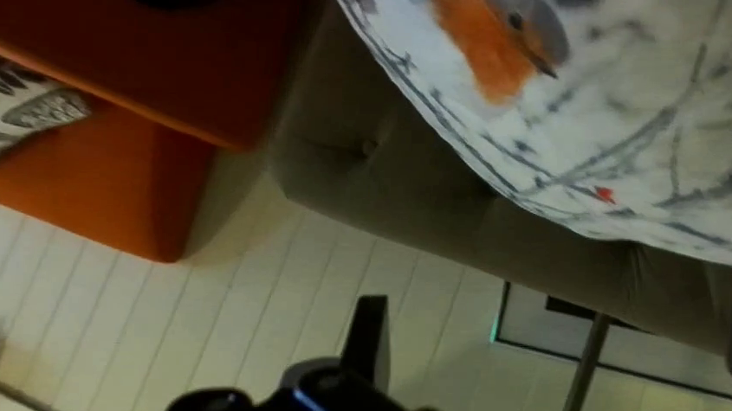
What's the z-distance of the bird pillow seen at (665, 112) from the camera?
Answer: about 0.345 meters
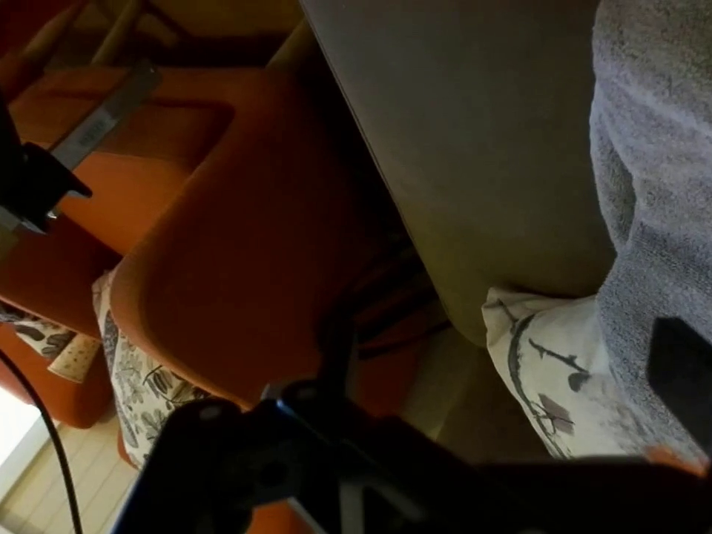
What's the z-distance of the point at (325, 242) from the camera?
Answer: about 0.913 meters
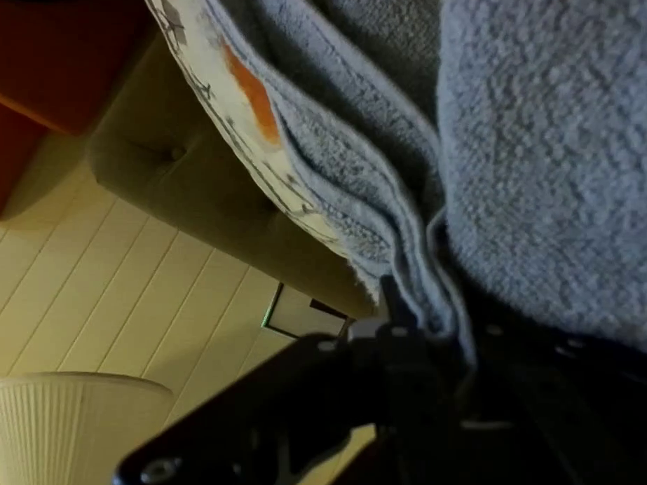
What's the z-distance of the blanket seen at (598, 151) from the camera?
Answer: about 0.104 meters
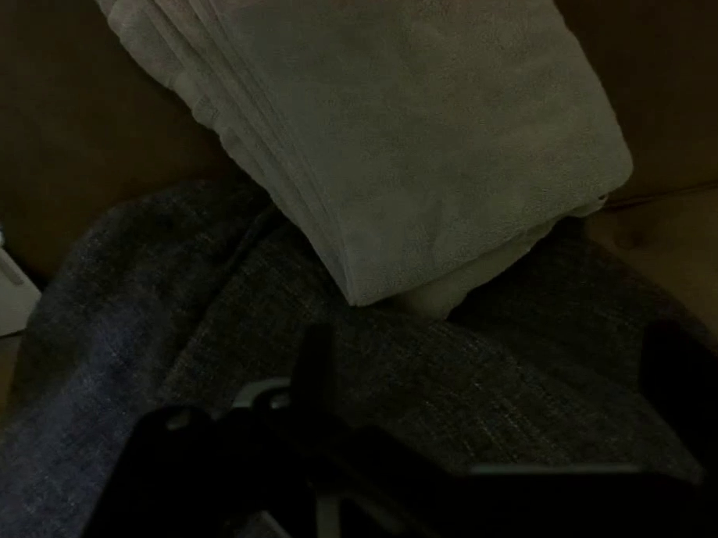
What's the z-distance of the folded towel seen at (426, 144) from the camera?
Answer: about 0.444 meters
